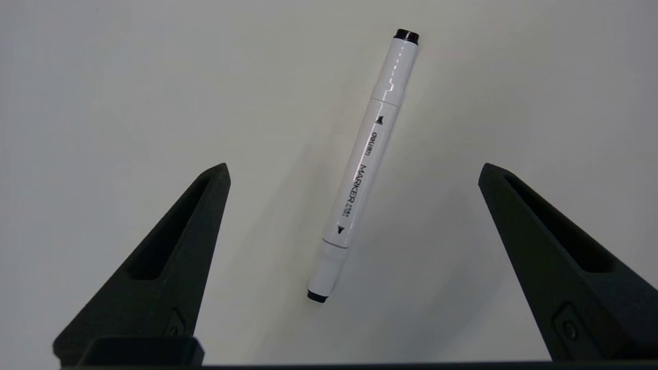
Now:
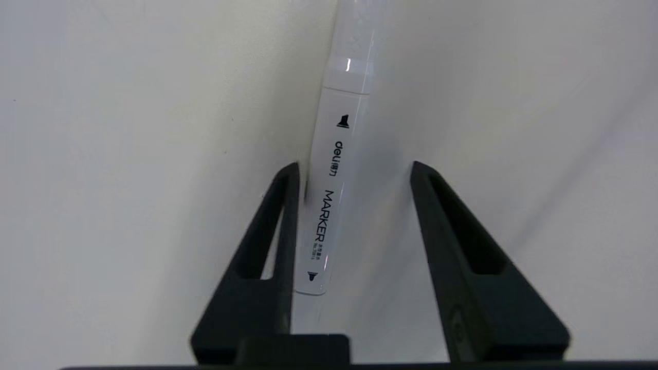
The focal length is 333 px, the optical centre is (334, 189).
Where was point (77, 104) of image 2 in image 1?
[218, 93]
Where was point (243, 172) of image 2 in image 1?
[307, 151]
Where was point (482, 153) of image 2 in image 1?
[473, 161]
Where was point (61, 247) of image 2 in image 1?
[172, 188]
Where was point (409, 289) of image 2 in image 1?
[411, 264]
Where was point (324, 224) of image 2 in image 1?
[355, 189]
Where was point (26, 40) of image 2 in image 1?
[205, 55]
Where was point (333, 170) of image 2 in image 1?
[368, 151]
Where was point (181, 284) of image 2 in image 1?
[242, 231]
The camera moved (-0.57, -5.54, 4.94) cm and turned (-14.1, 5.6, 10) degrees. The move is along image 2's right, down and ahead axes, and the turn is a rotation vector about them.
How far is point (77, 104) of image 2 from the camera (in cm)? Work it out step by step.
Match in image 1: (218, 93)
Lens distortion: small
Without the rotation = (218, 93) rotated by (14.1, -5.6, -10) degrees = (140, 18)
Disparity in y = 18 - 104 = -86 px
Pixels from centre = 18 - 189 = -171 px
Depth = (focal length × move down - pixels from centre × move ahead) / disparity = (333 × (-5.54) - (-171) × 4.94) / (-86) = (-1844.82 - (-844.74)) / (-86) = -1000.08 / (-86) = 11.6 cm
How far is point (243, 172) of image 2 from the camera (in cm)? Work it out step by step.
Match in image 1: (307, 151)
Lens distortion: small
Without the rotation = (307, 151) rotated by (14.1, -5.6, -10) degrees = (257, 72)
Disparity in y = 72 - 172 = -100 px
Pixels from centre = 72 - 189 = -117 px
Depth = (focal length × move down - pixels from centre × move ahead) / disparity = (333 × (-5.54) - (-117) × 4.94) / (-100) = (-1844.82 - (-577.98)) / (-100) = -1266.84 / (-100) = 12.7 cm
